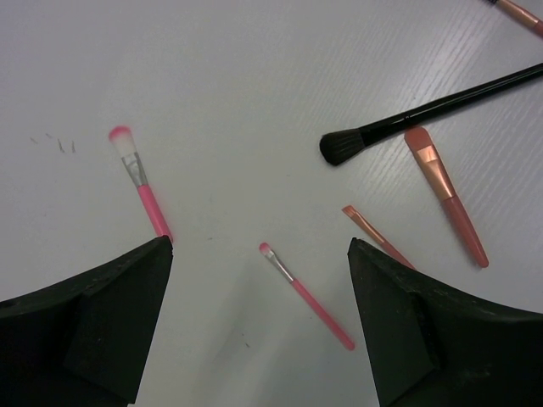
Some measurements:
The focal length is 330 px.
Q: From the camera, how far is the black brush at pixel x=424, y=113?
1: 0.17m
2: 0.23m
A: 2: 0.23m
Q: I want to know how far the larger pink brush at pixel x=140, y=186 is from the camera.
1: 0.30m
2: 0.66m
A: 1: 0.30m
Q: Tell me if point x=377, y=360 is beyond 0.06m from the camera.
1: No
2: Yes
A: 2: Yes
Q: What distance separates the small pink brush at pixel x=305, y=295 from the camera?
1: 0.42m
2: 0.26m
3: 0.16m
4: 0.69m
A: 2: 0.26m
